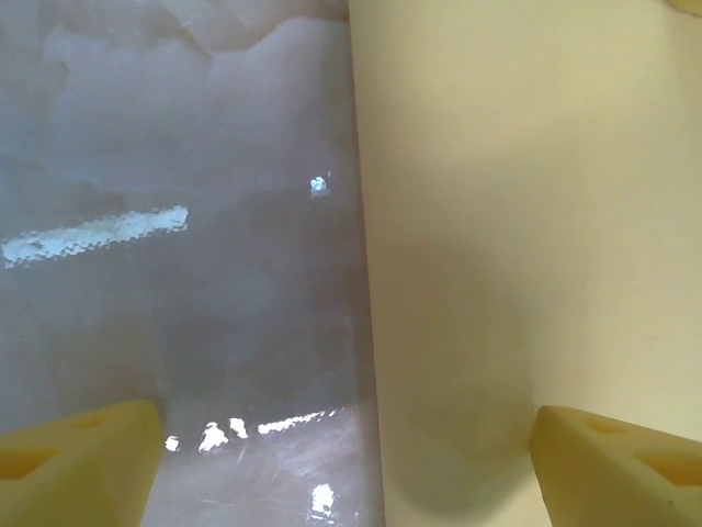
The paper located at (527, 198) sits 11 centimetres from the camera.
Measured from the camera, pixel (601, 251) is 11 centimetres away.
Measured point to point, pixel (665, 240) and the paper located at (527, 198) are 5 centimetres apart.
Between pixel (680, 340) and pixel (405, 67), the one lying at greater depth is pixel (680, 340).
